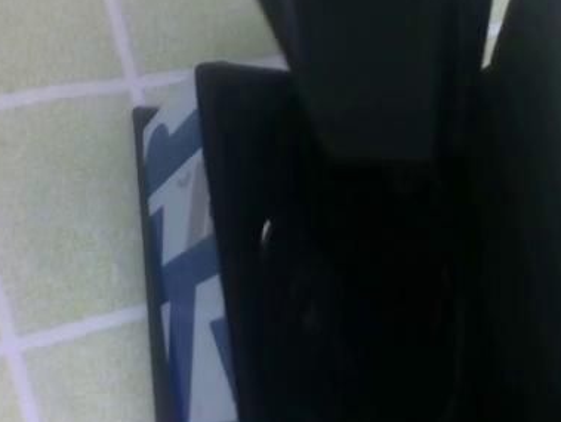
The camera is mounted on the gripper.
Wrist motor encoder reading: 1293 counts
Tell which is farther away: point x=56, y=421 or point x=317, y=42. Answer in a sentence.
Of the two, point x=56, y=421 and point x=317, y=42, the farther is point x=56, y=421.
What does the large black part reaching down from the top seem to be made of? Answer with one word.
Plastic
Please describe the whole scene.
A pale green surface with a grid of white lines lies in the background. On it is a dark-edged item with a bold blue and white pattern, partly hidden by large black shapes. The black shapes fill most of the middle and right of the view and show very little detail.
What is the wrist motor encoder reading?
The wrist motor encoder reads 1293 counts.
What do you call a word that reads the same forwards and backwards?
A palindrome
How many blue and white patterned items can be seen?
Just one
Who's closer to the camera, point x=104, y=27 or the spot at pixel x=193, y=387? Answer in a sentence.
Of point x=104, y=27 and the spot at pixel x=193, y=387, the one in front from the camera's view is the spot at pixel x=193, y=387.
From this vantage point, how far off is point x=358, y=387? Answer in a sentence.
Looking through the camera, point x=358, y=387 is about 15.4cm away.
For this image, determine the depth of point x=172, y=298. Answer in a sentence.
Looking through the camera, point x=172, y=298 is about 17.7cm away.
